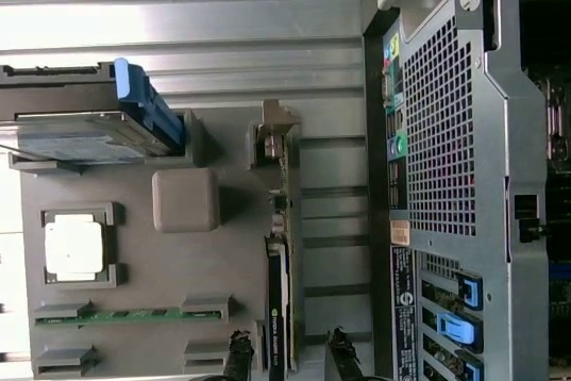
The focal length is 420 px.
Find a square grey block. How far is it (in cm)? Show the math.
Position in the image: (184, 193)
Edge pixels: (154, 202), (218, 199)
Apparent size = √((218 − 154)² + (202 − 199)²) = 64 px
True size ≈ 2.9 cm
Depth = focal length × true size / apparent size = 420 × 2.9 / 64 = 19.0 cm
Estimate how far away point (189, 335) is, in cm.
33.2
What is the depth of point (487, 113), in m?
0.182
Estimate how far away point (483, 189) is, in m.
0.188
